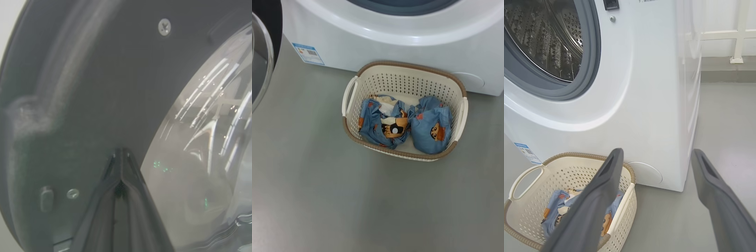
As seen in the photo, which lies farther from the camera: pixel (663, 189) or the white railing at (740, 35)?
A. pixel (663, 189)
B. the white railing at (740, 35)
B

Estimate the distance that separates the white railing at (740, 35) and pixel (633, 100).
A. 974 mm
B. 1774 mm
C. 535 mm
A

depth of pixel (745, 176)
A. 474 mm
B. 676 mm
A

